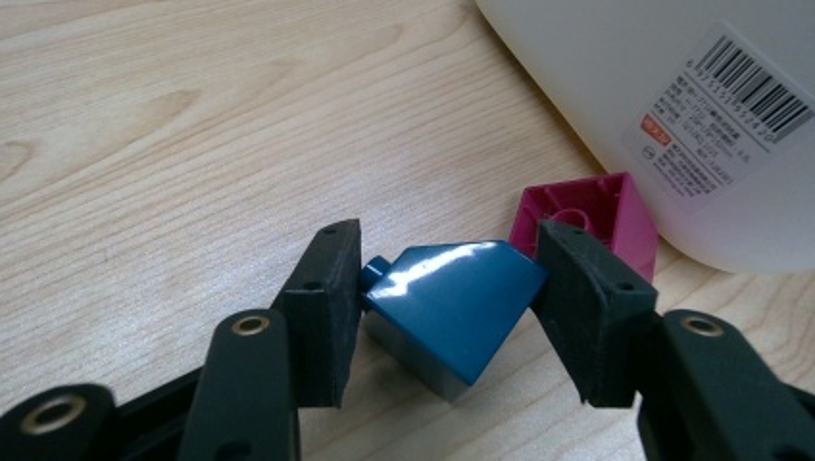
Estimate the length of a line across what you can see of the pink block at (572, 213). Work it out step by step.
Real size ≈ 3.8 cm
Edge pixels: (522, 204), (654, 230)
Size in pixels = √((654 − 522)² + (230 − 204)²) = 135 px
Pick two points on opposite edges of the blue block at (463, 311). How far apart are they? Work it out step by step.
Real size ≈ 2.6 cm
Edge pixels: (393, 263), (502, 339)
Size in pixels = √((502 − 393)² + (339 − 263)²) = 133 px
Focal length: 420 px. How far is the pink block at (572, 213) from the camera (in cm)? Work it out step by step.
Distance = focal length × real size / size in pixels = 420 × 3.8 / 135 = 11.8 cm
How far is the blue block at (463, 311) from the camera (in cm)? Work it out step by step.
Distance = focal length × real size / size in pixels = 420 × 2.6 / 133 = 8.2 cm
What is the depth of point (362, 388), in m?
0.110
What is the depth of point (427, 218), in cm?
13.4
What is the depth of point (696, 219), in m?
0.114
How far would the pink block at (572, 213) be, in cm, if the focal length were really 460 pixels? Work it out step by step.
Distance = focal length × real size / size in pixels = 460 × 3.8 / 135 = 12.9 cm
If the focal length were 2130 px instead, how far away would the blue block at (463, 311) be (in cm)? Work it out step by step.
Distance = focal length × real size / size in pixels = 2130 × 2.6 / 133 = 41.6 cm
